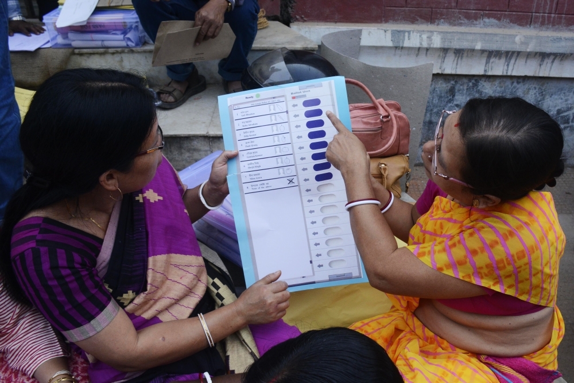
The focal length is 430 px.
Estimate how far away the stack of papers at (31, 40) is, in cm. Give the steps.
Edges: (8, 43), (49, 40)
True size ≈ 30.1 cm
Size in pixels = √((49 − 8)² + (43 − 40)²) = 41 px
Distance = focal length × true size ÷ size in pixels = 430 × 30.1 ÷ 41 = 315.7 cm
